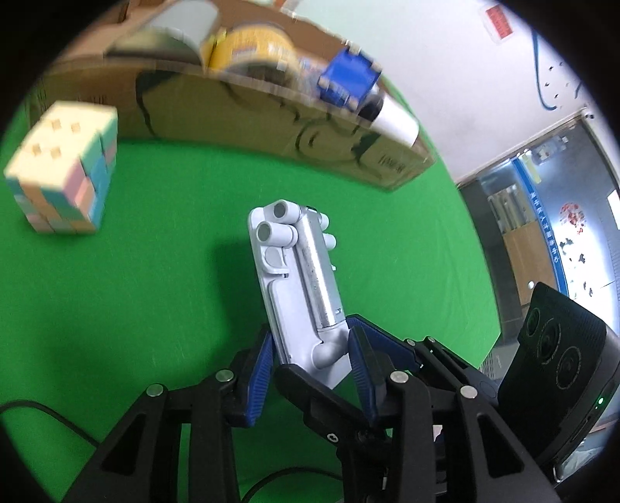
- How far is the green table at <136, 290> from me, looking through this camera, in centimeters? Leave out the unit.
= 11.3
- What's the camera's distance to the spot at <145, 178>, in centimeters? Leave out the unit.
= 13.1
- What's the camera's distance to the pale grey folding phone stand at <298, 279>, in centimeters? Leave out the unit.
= 12.7
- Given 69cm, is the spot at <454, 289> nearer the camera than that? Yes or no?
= yes
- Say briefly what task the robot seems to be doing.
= Grasping a pale grey hinged object
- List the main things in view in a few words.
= Puzzle cube, grey hinged object, cardboard box of items, green table, black camera, gripper
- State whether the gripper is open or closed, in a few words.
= Closed around an object
